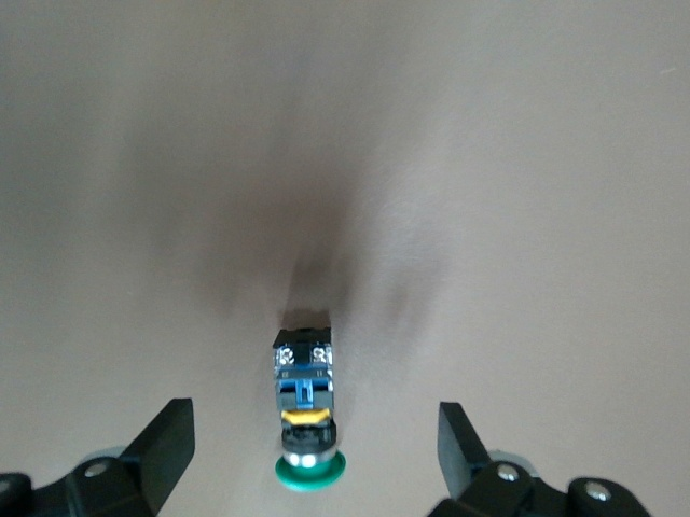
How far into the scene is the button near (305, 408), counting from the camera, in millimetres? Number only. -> 196
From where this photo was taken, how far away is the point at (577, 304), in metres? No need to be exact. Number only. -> 0.24
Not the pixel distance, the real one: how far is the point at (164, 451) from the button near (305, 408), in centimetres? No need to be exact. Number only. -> 8
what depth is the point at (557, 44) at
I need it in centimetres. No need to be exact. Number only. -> 22
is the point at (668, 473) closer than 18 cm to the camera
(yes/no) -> No.
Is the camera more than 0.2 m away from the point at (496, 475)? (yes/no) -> No.
